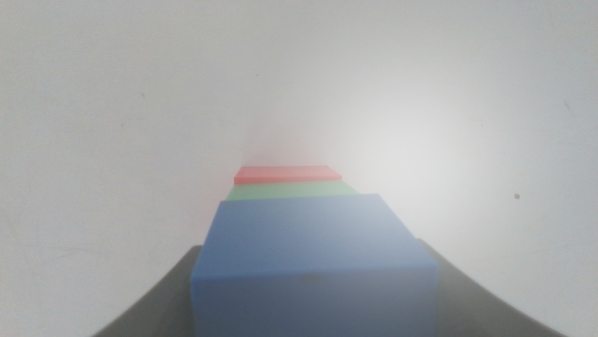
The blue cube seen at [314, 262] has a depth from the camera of 3.7 inches.
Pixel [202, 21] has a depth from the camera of 9.1 inches.
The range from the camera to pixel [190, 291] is 3.6 inches.
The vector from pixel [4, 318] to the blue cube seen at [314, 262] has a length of 9.0 inches.
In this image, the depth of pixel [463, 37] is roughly 9.5 inches.
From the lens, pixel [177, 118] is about 9.2 inches away.
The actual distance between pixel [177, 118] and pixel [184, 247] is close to 2.8 inches.
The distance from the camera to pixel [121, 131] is 9.1 inches.
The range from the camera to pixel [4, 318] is 9.3 inches.
